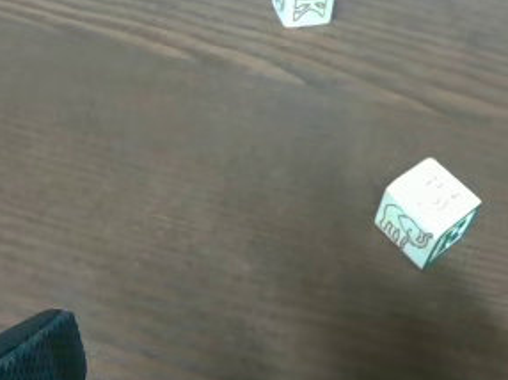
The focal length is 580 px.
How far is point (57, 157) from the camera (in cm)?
25.8
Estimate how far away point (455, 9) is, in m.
0.385
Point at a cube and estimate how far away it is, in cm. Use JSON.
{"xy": [427, 212], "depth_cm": 23.4}
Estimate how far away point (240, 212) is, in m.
0.255
